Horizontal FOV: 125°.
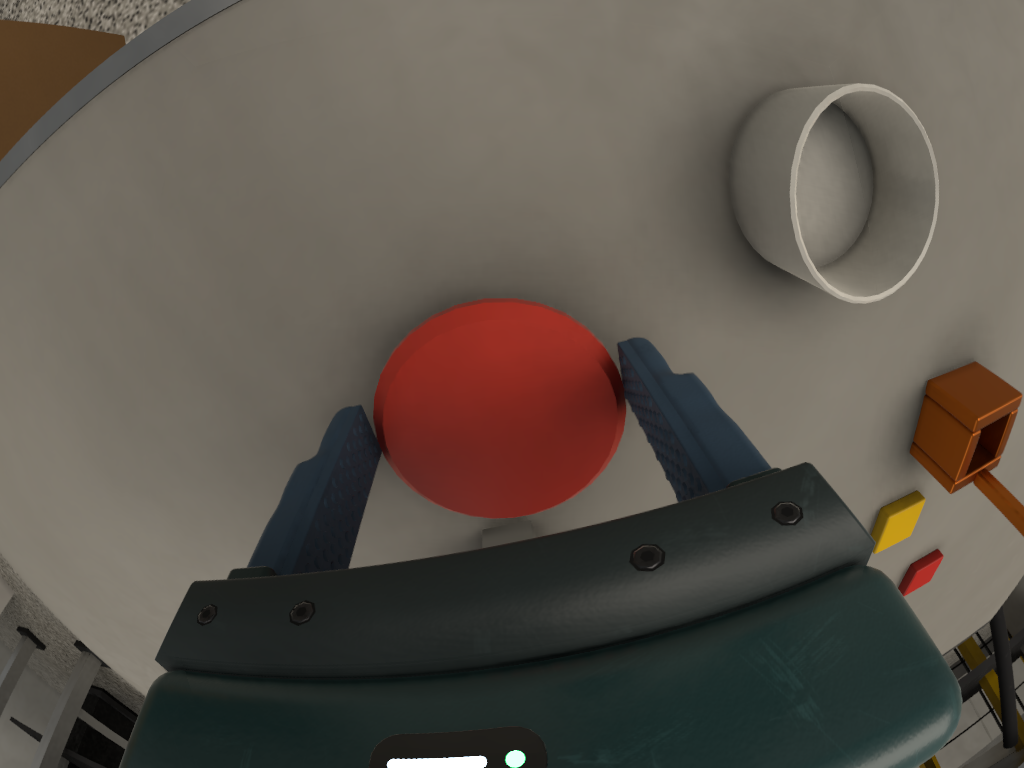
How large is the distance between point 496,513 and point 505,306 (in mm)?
76

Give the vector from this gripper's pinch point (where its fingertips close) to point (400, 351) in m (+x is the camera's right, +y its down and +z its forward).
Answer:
(-0.027, -0.015, -0.015)

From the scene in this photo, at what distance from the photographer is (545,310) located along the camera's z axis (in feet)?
0.442

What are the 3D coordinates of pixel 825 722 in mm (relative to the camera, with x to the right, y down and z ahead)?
(30, 33, 30)

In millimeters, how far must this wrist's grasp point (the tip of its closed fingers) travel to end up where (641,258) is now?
74

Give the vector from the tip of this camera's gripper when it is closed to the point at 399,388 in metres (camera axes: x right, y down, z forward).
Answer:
(-0.028, -0.004, -0.013)

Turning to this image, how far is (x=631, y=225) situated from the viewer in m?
0.157

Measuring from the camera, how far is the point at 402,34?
0.398 feet

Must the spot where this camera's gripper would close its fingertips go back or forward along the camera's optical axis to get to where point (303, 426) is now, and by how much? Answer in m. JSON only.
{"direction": "forward", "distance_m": 0.036}

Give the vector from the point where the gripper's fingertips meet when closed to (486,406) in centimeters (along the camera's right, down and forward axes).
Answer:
(-0.2, 0.2, -0.8)

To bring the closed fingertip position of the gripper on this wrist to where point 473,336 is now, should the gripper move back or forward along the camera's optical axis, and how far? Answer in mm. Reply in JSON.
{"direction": "back", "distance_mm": 19}

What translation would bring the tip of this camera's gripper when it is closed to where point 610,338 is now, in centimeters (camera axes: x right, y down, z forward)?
(4.4, -2.2, 2.4)

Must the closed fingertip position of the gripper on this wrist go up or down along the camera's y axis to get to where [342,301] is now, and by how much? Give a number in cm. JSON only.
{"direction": "up", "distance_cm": 3.6}

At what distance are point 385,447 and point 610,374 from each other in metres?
0.077

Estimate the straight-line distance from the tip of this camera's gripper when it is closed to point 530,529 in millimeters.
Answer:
89

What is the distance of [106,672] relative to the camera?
212.9 cm

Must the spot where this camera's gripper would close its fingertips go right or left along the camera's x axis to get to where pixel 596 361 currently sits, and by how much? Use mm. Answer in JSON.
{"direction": "right", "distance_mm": 32}

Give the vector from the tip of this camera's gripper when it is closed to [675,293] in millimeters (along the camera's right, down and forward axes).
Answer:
(69, -40, 17)

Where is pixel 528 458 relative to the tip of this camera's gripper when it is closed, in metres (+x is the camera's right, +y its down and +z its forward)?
(0.012, 0.020, 0.002)

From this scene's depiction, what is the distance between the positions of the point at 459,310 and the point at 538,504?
0.248 feet
